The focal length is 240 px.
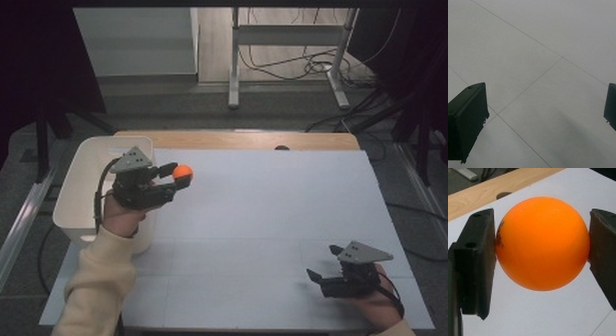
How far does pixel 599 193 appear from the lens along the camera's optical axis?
22.03 inches

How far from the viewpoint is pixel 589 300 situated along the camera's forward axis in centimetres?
34.4

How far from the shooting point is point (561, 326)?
0.309 m

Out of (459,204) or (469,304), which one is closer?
(469,304)

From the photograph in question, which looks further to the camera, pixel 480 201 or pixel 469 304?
pixel 480 201

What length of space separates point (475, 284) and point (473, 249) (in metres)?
0.013

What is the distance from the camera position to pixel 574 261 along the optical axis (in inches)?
4.30

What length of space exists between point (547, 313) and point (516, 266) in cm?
22.5

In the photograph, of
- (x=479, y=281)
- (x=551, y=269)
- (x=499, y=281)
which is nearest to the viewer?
(x=479, y=281)

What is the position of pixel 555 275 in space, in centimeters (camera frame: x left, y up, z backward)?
(-1.0, -1.0, -10.9)

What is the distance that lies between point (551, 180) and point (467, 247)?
1.747ft

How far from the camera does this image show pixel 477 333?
0.946 ft

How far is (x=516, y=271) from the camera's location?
11.2cm

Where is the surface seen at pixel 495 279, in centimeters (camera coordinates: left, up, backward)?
(5.3, -4.0, -34.9)

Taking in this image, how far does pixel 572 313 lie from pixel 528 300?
0.062 m

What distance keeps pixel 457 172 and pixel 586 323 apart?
186.4 centimetres

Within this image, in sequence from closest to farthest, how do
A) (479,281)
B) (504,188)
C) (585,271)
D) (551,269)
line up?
(479,281)
(551,269)
(585,271)
(504,188)

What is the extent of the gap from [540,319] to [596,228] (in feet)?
0.749

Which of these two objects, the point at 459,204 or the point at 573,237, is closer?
the point at 573,237

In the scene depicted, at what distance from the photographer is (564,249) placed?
0.105 meters

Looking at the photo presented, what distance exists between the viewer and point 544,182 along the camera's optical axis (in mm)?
570

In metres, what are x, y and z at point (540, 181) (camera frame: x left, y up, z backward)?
(-0.021, 0.170, -0.574)

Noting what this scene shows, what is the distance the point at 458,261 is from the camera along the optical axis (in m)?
0.082
